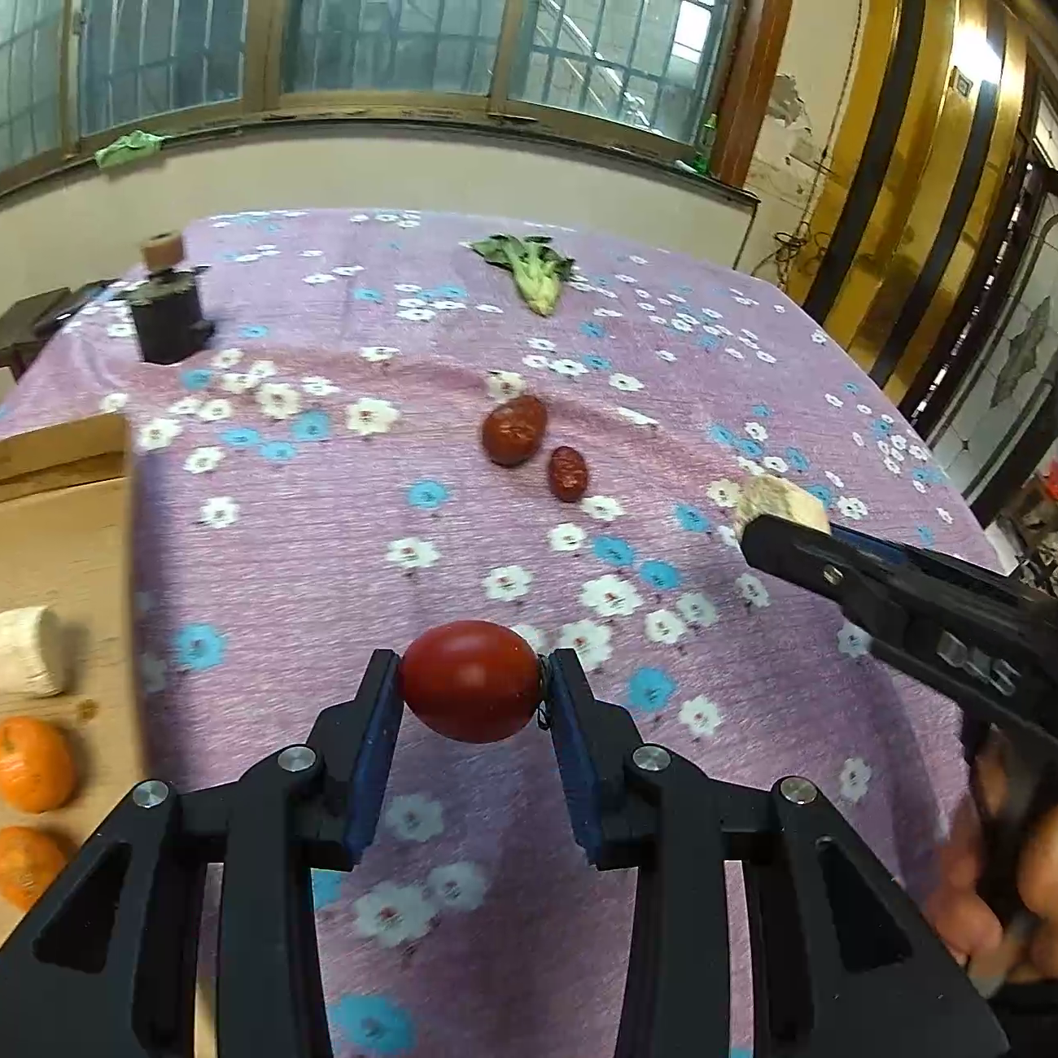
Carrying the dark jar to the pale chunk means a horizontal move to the right in the frame.
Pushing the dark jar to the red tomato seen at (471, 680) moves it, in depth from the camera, closer
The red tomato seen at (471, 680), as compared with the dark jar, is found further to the right in the image.
